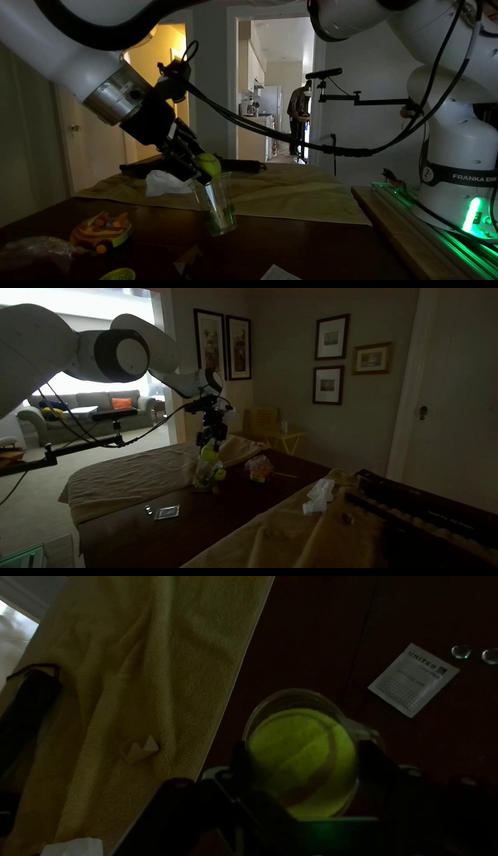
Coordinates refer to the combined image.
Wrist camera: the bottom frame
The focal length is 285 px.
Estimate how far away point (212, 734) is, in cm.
42.8
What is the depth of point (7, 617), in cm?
196.0
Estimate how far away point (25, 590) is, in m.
1.42
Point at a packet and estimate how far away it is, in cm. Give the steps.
Position in the image: (414, 680)
Opposite edges: (389, 703), (436, 656)
Apparent size = √((436 - 389)² + (703 - 656)²) = 66 px
Real size ≈ 8.0 cm
Depth = focal length × real size / apparent size = 285 × 8.0 / 66 = 34.5 cm
